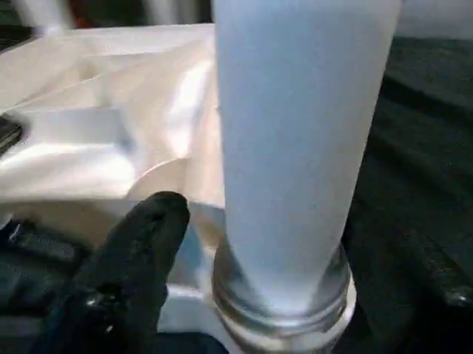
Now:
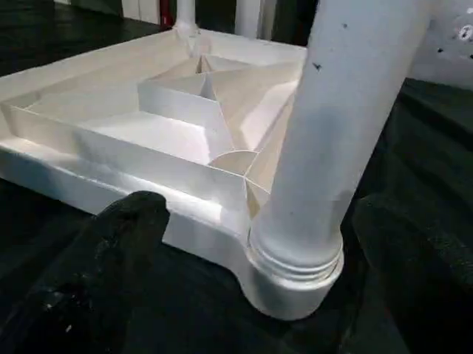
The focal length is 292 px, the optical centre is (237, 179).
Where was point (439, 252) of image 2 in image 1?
on the gripper
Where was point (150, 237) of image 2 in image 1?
on the gripper
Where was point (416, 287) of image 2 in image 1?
on the gripper
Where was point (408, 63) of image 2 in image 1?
moved
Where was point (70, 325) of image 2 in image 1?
on the gripper
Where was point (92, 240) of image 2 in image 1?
on the gripper
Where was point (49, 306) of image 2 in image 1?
on the gripper
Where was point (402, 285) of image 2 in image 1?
on the gripper
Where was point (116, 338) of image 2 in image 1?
on the gripper
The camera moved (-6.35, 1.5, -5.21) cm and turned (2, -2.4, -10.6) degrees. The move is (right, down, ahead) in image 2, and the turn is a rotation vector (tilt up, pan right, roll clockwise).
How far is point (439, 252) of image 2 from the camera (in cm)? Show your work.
Same point in image 1: it moves with the camera, so can't triangulate
Depth ~ 6.8 cm
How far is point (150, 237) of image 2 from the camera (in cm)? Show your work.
Same point in image 1: it moves with the camera, so can't triangulate
Depth ~ 8.5 cm
